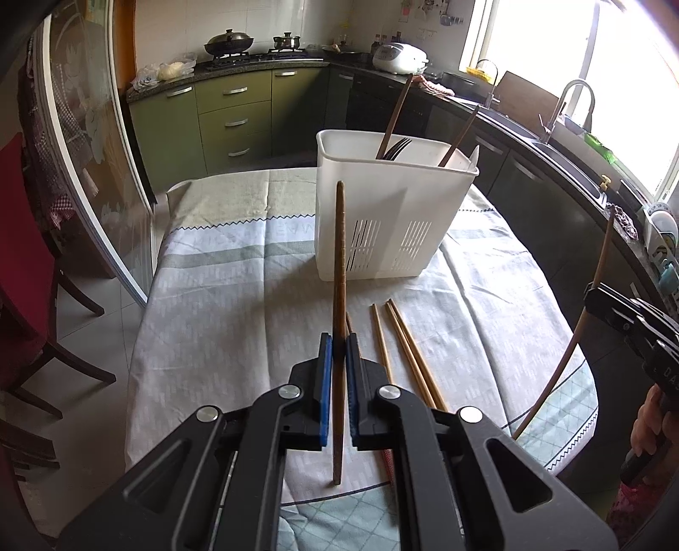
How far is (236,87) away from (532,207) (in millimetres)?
1612

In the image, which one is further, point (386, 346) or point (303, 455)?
point (386, 346)

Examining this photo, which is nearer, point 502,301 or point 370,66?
point 502,301

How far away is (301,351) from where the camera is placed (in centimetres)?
25.1

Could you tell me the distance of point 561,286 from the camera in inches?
27.39

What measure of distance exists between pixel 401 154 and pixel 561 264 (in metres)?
0.86

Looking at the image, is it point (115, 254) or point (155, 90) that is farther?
point (155, 90)

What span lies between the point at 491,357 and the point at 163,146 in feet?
5.81

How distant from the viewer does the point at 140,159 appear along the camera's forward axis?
113.3 centimetres

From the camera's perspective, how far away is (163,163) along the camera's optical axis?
1.26 m

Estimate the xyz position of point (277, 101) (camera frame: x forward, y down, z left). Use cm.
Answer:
(135.5, -112.6, 38.1)

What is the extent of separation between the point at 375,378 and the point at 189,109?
1.67 m

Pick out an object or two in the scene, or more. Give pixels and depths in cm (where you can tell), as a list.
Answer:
- pale patterned cloth (238,321): 26.2 cm
- glass sliding door (85,169)
- white utensil holder (382,237): 25.3 cm
- dark brown chopstick (339,254): 14.8 cm

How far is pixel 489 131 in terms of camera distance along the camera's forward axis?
2.422ft

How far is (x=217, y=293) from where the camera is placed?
280 mm

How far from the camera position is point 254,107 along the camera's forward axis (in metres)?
1.32

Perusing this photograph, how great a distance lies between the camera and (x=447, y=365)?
255 millimetres

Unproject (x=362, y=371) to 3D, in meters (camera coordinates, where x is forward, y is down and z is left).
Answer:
(0.093, 0.035, -0.009)
